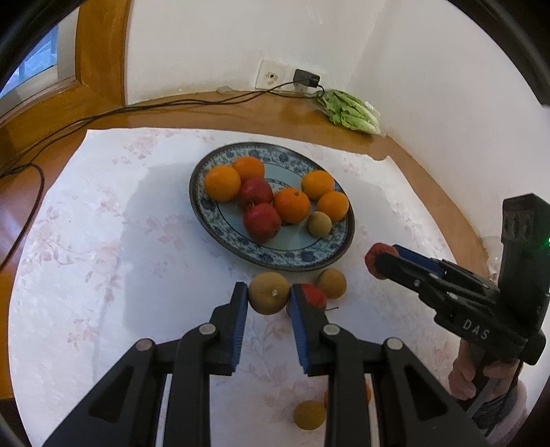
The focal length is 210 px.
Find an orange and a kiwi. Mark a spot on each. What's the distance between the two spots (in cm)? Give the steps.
Orange: pixel (291, 202), depth ≈ 18.8 cm
Kiwi: pixel (270, 287), depth ≈ 11.2 cm
Offset across the image ≈ 6.1 cm
Depth offset = 18.8 − 11.2 = 7.6 cm
Total distance = √(offset across the image² + depth offset²) = √(6.1² + 7.6²) = 9.7 cm
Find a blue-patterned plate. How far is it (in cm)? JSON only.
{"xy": [293, 250], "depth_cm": 19.0}
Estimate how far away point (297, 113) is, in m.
0.436
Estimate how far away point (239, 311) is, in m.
0.093
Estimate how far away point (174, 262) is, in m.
0.157
